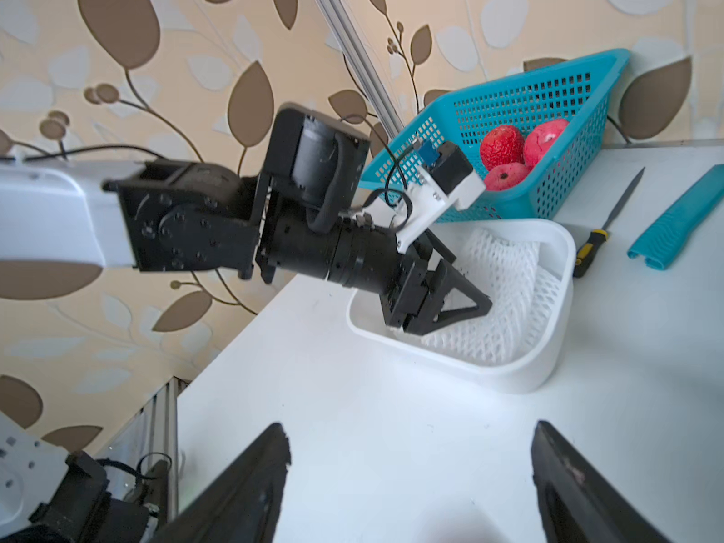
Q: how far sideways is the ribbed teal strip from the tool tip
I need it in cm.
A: right: 26.1
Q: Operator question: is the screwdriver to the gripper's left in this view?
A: No
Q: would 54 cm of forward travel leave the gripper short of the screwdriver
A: No
